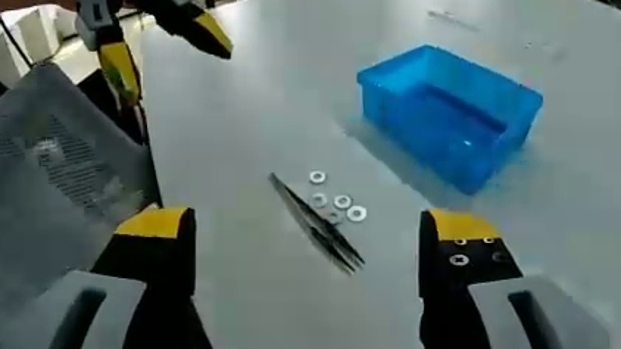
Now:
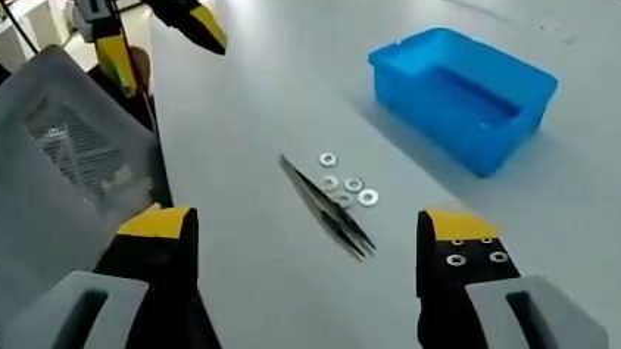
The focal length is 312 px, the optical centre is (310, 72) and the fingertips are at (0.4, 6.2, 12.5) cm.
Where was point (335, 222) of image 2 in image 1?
[325, 238]
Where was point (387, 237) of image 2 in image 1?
[376, 252]
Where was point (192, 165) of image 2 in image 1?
[183, 179]
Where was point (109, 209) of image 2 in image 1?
[99, 221]
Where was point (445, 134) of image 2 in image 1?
[432, 152]
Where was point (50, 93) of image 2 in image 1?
[44, 107]
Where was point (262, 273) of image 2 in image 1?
[256, 286]
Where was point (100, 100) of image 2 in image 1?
[92, 114]
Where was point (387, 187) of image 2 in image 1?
[376, 204]
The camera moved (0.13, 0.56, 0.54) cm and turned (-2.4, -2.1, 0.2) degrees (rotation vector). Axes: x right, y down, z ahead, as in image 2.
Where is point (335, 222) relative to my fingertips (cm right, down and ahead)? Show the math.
In image 1: (325, 238)
Lens distortion: too large to triangulate
Depth ≈ 21.0 cm
Right of the camera ≈ 1.9 cm
Down from the camera ≈ 11.0 cm
Offset = (right, down, depth) − fingertips = (1.9, 11.0, 21.0) − (0.4, 6.2, 12.5) = (1.5, 4.8, 8.5) cm
Is that point where the fingertips would close? no
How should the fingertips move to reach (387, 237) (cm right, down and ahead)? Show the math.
In image 1: (376, 252)
Lens distortion: too large to triangulate
Depth ≈ 19.2 cm
Right of the camera ≈ 5.4 cm
Down from the camera ≈ 11.6 cm
Offset = (right, down, depth) − fingertips = (5.4, 11.6, 19.2) − (0.4, 6.2, 12.5) = (5.0, 5.4, 6.7) cm
Is that point where the fingertips would close? no
